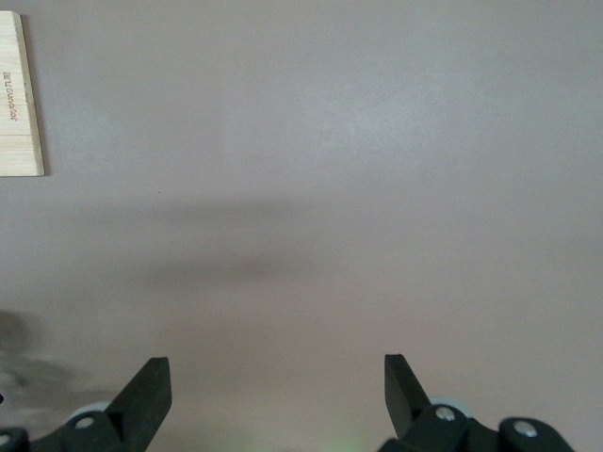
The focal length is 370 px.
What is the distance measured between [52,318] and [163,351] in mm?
205

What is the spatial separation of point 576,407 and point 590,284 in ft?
0.77

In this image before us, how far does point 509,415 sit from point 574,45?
2.067 feet

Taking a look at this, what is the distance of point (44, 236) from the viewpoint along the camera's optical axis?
61.3 cm

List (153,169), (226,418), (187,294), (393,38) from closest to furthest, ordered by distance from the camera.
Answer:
(393,38), (153,169), (187,294), (226,418)

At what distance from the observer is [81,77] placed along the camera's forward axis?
1.847 ft

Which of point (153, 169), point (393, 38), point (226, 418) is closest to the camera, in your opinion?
point (393, 38)

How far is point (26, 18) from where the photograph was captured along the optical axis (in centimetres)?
54.7

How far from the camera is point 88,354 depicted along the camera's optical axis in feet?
2.15

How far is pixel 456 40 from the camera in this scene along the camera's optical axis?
0.54 m

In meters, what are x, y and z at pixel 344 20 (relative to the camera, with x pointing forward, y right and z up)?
(0.540, 0.060, 0.310)

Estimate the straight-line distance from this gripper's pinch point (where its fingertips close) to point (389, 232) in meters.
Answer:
0.47

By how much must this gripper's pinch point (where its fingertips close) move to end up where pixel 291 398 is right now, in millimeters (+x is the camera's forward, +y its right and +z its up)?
(500, -12, -254)

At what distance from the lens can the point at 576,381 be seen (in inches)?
25.44

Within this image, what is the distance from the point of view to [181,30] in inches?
21.56

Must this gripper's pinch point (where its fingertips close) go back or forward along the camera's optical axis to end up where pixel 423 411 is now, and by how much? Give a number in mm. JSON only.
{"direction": "back", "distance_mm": 52}

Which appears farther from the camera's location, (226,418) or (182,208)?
(226,418)

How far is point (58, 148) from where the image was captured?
584 millimetres

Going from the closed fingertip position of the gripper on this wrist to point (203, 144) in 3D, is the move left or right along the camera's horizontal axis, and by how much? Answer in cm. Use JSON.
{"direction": "left", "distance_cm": 14.8}

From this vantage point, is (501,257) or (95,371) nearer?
(501,257)

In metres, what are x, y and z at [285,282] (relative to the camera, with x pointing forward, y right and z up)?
(0.621, -0.030, -0.094)

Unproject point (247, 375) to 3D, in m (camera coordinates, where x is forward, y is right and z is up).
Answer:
(0.656, -0.102, -0.267)

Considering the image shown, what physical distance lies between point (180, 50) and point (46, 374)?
24.44 inches

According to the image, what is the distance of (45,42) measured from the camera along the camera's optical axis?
0.55m

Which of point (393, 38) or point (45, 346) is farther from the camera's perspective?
point (45, 346)

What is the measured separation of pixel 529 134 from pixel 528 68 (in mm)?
98

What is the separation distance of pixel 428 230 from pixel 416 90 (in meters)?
0.22
